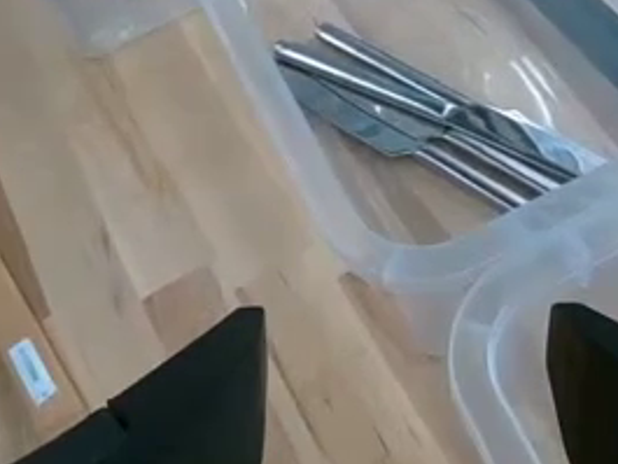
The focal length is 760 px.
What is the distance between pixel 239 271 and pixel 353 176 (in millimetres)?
79

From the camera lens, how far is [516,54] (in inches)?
16.67

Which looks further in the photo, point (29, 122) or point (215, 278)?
point (29, 122)

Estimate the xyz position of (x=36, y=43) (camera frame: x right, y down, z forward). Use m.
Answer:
(-0.176, -0.123, 0.493)

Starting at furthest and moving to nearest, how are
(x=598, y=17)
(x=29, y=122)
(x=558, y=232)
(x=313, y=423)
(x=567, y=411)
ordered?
(x=29, y=122) > (x=598, y=17) > (x=313, y=423) > (x=558, y=232) > (x=567, y=411)

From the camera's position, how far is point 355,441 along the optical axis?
343 mm

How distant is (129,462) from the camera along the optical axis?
0.212 ft

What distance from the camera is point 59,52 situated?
1.596 feet

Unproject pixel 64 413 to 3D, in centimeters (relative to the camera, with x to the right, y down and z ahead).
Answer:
(-11.7, 8.7, 37.3)

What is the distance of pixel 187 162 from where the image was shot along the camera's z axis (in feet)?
1.409

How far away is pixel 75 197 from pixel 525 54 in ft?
0.875

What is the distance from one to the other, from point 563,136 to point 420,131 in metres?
0.075

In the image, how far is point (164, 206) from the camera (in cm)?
41.9

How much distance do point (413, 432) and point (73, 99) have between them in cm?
28.5

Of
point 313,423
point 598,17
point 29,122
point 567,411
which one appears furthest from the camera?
point 29,122

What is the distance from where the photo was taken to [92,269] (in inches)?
16.06

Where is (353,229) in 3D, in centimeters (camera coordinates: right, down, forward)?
(1.3, -0.1, 22.5)

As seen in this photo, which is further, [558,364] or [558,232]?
[558,232]

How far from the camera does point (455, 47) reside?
1.421ft

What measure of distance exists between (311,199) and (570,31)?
259mm

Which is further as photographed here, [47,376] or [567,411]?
[47,376]

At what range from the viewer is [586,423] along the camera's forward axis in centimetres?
9.2

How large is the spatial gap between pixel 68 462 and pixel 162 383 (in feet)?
0.057
